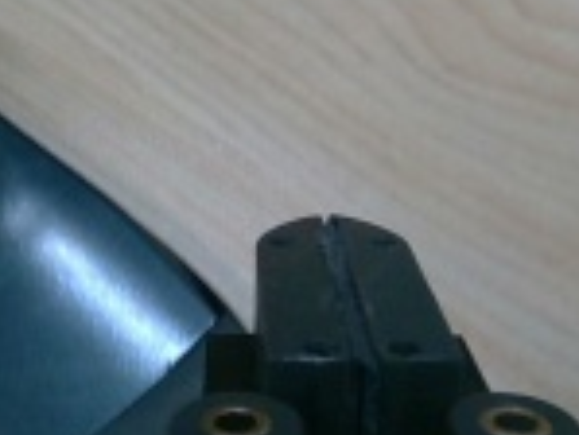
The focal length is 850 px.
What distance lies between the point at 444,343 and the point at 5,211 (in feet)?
0.33

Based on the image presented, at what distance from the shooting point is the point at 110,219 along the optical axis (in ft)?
0.50

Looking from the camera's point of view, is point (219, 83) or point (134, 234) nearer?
point (134, 234)

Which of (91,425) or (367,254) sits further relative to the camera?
(91,425)

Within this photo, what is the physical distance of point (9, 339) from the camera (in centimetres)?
14.1

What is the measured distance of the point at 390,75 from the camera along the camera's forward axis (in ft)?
0.62

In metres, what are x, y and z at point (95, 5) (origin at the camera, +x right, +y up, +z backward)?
(-0.048, 0.052, -0.208)

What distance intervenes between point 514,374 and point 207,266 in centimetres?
6.0

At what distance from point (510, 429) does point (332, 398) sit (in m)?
0.02

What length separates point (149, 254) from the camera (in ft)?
0.49

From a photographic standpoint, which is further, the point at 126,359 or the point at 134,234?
the point at 134,234

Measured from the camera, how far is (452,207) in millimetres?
168

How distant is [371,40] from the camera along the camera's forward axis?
0.20 metres

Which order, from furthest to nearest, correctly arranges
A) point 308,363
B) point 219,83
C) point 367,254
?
point 219,83
point 367,254
point 308,363

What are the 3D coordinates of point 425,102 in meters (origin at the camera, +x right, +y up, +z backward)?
(0.029, 0.025, -0.184)

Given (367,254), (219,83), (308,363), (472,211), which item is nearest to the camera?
(308,363)

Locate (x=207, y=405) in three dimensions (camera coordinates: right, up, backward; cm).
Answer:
(-0.7, -1.7, -7.3)

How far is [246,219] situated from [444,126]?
4.7 cm

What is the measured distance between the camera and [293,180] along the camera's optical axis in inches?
6.85

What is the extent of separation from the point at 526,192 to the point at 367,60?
0.05 m

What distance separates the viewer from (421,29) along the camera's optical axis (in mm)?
197

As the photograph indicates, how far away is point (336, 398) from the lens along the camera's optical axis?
0.08m
